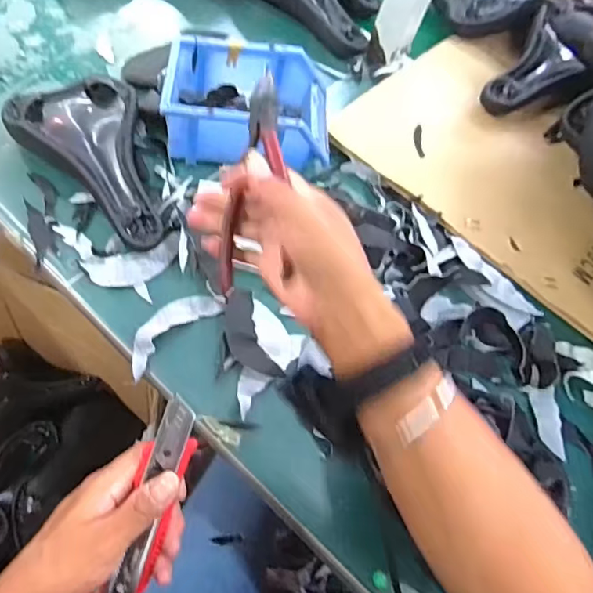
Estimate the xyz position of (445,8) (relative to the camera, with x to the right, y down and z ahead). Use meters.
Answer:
(0.196, -0.398, 0.777)

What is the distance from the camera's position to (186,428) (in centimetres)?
32.7

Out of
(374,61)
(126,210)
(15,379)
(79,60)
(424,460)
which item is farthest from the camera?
(15,379)

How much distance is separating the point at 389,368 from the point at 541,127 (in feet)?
1.674

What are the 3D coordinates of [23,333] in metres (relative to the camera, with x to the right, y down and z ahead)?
(-0.492, 0.067, 0.864)

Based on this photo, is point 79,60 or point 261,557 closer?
point 79,60

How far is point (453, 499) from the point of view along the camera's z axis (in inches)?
12.07

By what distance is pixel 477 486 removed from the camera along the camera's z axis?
0.301m

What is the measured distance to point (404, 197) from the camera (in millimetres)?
598

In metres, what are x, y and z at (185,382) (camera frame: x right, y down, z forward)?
(-0.100, 0.076, 0.449)

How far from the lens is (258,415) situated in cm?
44.5

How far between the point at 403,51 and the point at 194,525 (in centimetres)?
63.5

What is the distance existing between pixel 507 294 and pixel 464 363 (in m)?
0.091

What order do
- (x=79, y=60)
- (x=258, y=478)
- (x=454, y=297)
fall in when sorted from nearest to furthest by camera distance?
(x=258, y=478), (x=454, y=297), (x=79, y=60)

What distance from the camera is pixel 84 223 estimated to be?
0.495m

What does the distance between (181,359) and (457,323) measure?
0.255 metres

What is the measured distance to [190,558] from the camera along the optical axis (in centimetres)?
52.7

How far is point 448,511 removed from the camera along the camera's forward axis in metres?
0.310

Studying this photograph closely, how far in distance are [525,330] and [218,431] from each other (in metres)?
0.309

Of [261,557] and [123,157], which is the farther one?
[261,557]

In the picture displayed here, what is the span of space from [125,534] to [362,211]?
1.301ft

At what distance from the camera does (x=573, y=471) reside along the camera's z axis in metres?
0.497

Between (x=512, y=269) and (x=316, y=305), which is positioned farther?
(x=512, y=269)
